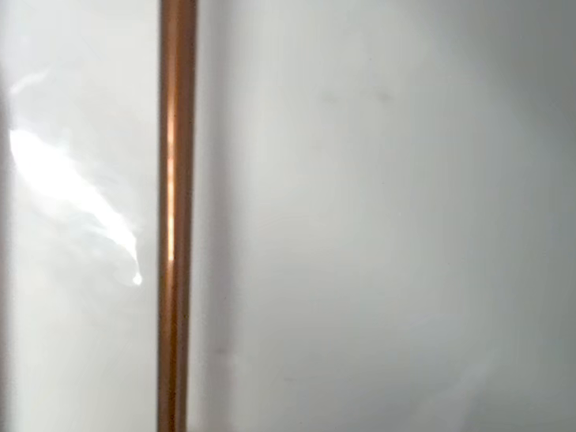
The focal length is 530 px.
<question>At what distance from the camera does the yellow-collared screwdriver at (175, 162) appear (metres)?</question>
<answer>Maybe 0.070 metres.</answer>
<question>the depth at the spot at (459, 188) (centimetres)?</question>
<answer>Somewhere near 9.0 centimetres.</answer>
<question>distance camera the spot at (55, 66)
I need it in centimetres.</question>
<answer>Maybe 7.8 centimetres.</answer>
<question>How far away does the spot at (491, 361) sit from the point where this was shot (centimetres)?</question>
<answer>The depth is 9.8 centimetres.</answer>
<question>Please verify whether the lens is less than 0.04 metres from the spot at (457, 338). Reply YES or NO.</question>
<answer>NO</answer>
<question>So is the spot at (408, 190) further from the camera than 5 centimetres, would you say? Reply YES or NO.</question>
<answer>YES</answer>
